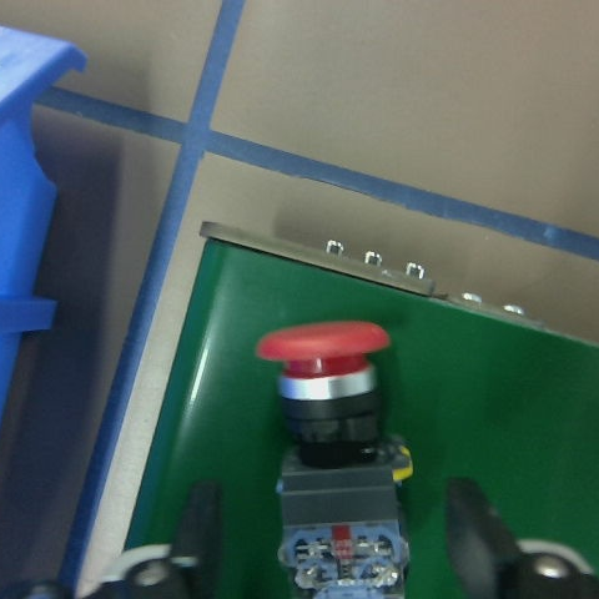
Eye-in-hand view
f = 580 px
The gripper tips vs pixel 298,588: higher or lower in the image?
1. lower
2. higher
2
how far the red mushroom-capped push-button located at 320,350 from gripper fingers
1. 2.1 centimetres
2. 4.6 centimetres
2
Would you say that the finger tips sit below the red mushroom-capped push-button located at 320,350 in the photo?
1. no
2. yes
2
